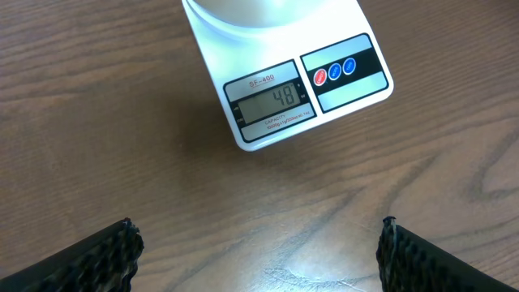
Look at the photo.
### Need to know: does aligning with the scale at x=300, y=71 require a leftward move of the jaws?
no

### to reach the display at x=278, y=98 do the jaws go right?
yes

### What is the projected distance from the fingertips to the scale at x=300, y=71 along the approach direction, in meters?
0.166 m ahead.

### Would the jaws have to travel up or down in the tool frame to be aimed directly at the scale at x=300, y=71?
Move the gripper up.

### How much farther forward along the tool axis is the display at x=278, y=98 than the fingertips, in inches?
6.0 in along the approach axis.

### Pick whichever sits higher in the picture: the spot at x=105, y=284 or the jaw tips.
In the picture, the jaw tips appear higher than the spot at x=105, y=284.

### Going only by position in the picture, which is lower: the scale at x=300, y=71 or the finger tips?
In the picture, the finger tips appear lower than the scale at x=300, y=71.

